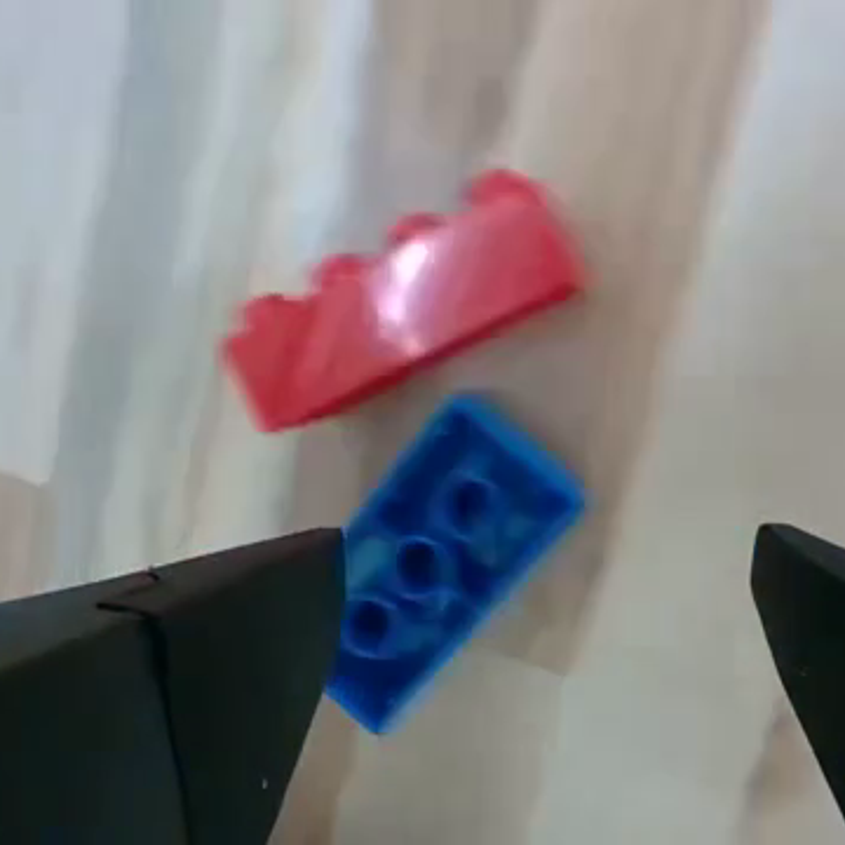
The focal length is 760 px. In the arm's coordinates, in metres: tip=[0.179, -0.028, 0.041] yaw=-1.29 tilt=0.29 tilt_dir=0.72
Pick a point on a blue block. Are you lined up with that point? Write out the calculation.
Blue block: pixel (475, 503)
Where the gripper would land: (558, 508)
Error right in the image ≈ -0.016 m
Error up in the image ≈ 0.001 m
Image right, in the arm's axes = (cos(yaw), sin(yaw)) = (cos(-1.29), sin(-1.29)) = (0.277, -0.961)
Image up, in the arm's axes = (-sin(yaw), cos(yaw)) = (0.961, 0.277)
Move = error right * image right + error up * image up = -0.016 * (0.277, -0.961) + 0.001 * (0.961, 0.277) = (-0.003, 0.016) m
New position = tip + move = (0.179, -0.028) + (-0.003, 0.016) = (0.176, -0.012) m
Distance to move = sqrt((-0.003)^2 + 0.016^2) = 0.016 m
Lined up (within 0.02 m)? 0.016 < 0.02, so yes
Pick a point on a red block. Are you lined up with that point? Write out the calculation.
Red block: pixel (475, 268)
Where the gripper would land: (558, 508)
Error right in the image ≈ -0.015 m
Error up in the image ≈ 0.046 m
Image right, in the arm's axes = (cos(yaw), sin(yaw)) = (cos(-1.29), sin(-1.29)) = (0.277, -0.961)
Image up, in the arm's axes = (-sin(yaw), cos(yaw)) = (0.961, 0.277)
Move = error right * image right + error up * image up = -0.015 * (0.277, -0.961) + 0.046 * (0.961, 0.277) = (0.040, 0.027) m
New position = tip + move = (0.179, -0.028) + (0.040, 0.027) = (0.219, -0.001) m
Distance to move = sqrt(0.040^2 + 0.027^2) = 0.048 m
Lined up (within 0.02 m)? 0.048 >= 0.02, so no
